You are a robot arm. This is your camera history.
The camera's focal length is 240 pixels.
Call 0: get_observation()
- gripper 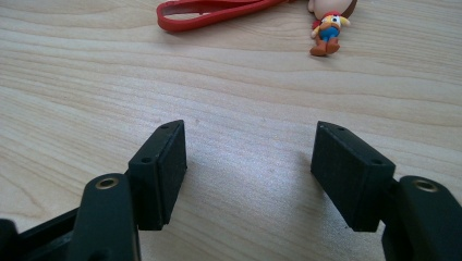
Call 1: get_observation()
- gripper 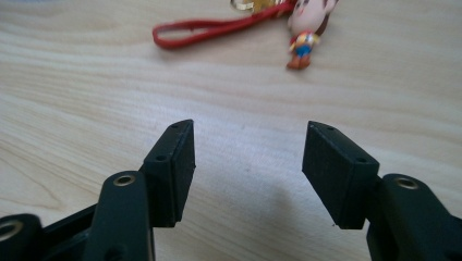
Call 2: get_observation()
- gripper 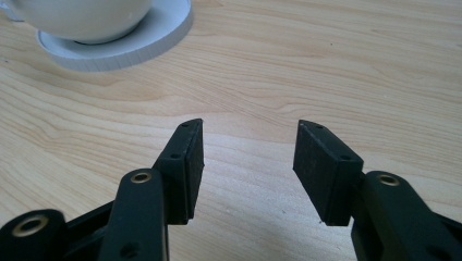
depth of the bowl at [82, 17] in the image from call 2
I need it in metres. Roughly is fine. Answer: approximately 0.19 metres
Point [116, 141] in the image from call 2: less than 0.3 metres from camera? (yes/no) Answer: yes
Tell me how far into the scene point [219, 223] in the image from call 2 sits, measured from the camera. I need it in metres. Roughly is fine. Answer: approximately 0.14 metres
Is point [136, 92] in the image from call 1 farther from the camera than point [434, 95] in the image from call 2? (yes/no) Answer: no
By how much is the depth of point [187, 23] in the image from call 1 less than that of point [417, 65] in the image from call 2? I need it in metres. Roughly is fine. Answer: 0.04 metres
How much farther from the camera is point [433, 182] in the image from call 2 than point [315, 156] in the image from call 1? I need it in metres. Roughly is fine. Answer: 0.05 metres
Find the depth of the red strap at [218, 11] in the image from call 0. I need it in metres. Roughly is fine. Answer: approximately 0.15 metres
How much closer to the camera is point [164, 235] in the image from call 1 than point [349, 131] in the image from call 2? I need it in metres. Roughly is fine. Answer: 0.06 metres
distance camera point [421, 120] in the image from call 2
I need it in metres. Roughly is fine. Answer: approximately 0.17 metres
